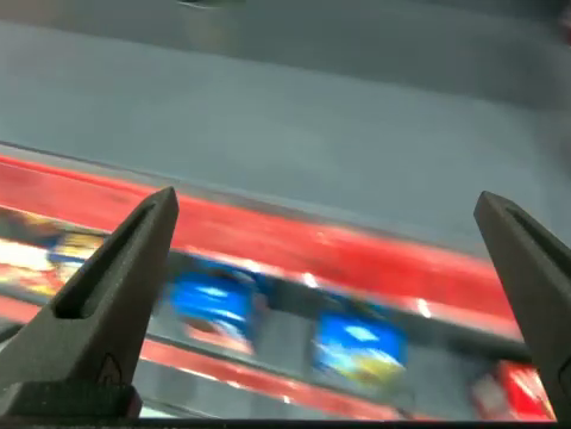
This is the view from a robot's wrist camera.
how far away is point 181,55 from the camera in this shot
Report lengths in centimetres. 36.6 centimetres
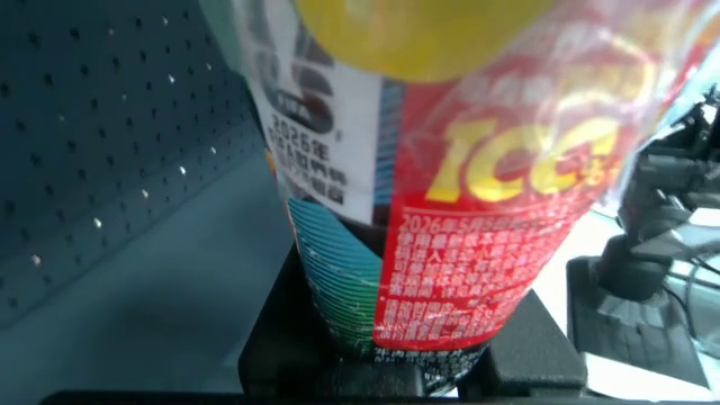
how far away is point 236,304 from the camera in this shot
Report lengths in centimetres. 32.4 centimetres
